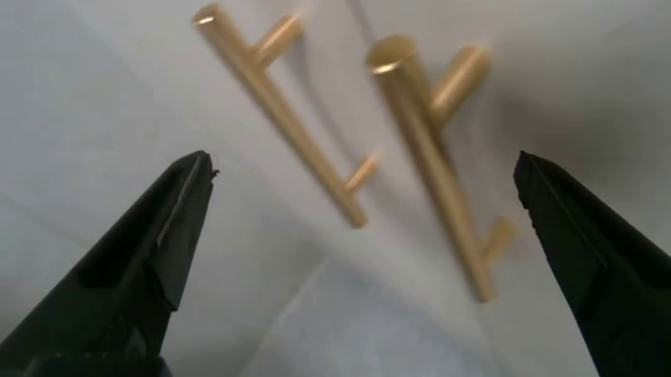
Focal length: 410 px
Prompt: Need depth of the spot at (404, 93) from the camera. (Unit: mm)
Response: 119

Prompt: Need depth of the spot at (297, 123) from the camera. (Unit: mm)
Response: 201

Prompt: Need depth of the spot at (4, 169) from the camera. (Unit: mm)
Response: 461

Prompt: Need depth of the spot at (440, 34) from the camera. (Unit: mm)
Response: 128

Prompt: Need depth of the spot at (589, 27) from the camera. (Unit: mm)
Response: 96

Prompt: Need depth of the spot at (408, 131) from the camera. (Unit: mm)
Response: 131

